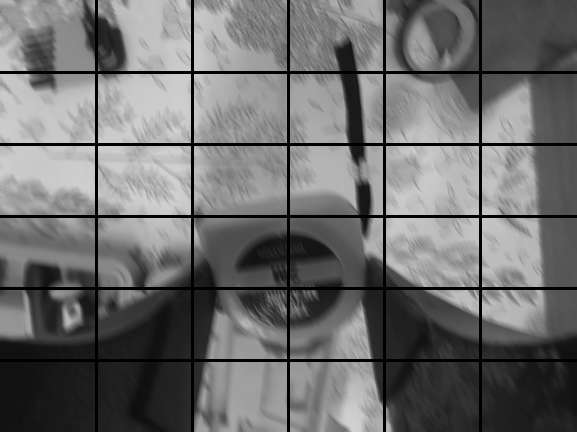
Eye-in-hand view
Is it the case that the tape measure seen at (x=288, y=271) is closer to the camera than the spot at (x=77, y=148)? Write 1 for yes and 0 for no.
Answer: 1
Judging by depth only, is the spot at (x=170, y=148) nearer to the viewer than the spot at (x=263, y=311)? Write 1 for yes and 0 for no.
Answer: 0
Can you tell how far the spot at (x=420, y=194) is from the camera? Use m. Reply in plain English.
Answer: Its depth is about 0.221 m.
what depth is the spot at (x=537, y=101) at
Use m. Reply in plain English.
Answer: I'd say 0.202 m.
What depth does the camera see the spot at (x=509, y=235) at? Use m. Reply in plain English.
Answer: 0.224 m.
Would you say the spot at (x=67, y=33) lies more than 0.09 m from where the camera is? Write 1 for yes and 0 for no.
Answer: 1
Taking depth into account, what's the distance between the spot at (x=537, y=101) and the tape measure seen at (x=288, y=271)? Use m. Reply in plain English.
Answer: Best guess: 0.183 m.
